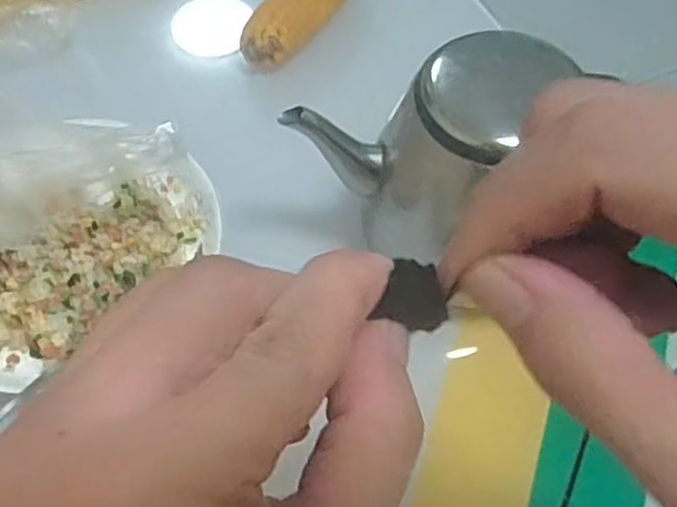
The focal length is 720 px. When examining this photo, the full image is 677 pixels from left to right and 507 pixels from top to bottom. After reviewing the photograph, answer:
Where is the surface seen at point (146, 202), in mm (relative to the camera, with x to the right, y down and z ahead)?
(-131, -35, 484)

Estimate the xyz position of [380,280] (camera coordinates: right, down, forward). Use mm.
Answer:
(9, 6, 166)

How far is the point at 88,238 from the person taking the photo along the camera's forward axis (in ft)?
1.483

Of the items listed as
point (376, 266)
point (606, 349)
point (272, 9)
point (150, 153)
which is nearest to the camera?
point (606, 349)

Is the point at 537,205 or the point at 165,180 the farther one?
the point at 165,180

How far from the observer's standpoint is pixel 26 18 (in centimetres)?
57.0

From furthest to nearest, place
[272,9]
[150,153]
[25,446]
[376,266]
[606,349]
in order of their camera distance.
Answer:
[272,9]
[150,153]
[376,266]
[606,349]
[25,446]

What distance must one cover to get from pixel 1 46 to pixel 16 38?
14mm

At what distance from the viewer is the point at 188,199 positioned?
1.597 feet

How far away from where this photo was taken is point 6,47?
22.19 inches

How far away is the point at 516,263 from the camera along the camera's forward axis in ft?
0.503

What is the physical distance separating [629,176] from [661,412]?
4.6cm

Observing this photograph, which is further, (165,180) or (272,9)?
(272,9)

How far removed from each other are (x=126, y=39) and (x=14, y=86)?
10.8cm

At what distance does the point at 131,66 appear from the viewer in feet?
2.087

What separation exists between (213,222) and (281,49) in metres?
0.173

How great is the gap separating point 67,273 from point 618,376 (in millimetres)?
372

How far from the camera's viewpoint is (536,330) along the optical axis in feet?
0.496

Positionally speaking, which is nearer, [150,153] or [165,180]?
[150,153]

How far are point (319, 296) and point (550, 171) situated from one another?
53 millimetres

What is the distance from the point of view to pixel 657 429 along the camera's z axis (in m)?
0.144

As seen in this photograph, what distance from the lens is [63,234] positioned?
0.452 m

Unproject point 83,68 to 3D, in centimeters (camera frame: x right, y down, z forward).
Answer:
(-22.2, -16.1, 61.0)
